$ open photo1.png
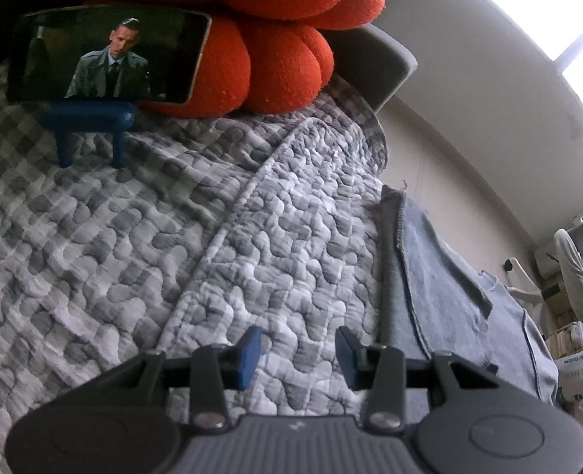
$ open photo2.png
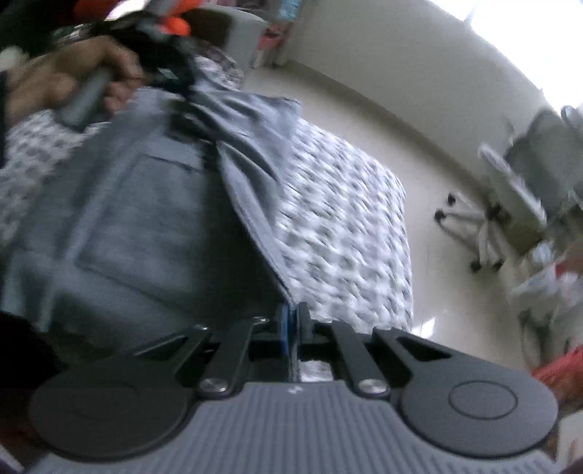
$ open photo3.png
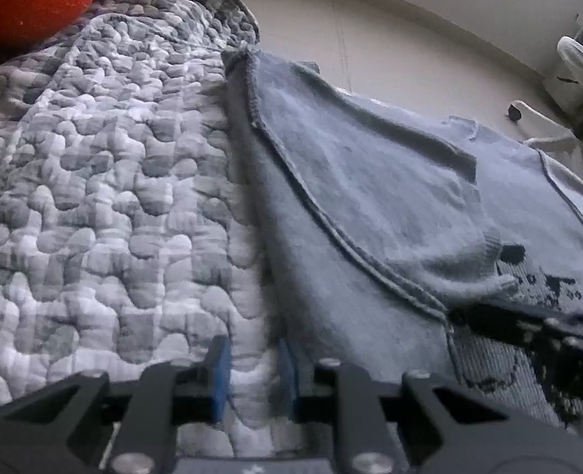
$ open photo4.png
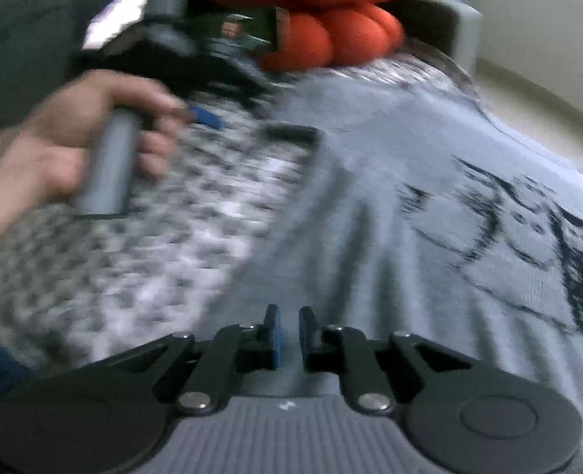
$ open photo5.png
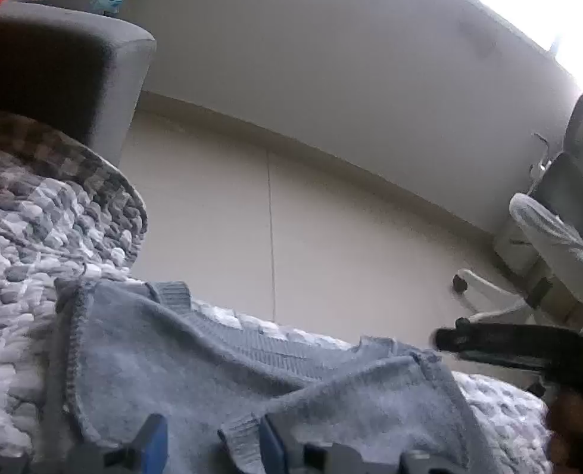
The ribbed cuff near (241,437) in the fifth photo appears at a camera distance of 19 centimeters.
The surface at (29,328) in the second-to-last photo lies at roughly 20 centimeters from the camera.
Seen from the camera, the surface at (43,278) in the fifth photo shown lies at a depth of 26 centimeters.
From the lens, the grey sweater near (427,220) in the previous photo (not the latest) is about 22 centimeters away.
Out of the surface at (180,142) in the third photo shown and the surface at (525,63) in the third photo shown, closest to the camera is the surface at (180,142) in the third photo shown.
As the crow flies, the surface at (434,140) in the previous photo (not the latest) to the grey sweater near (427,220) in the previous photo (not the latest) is 12 centimeters.
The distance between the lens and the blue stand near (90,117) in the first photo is 17 centimeters.
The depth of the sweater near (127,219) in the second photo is 22 centimeters.
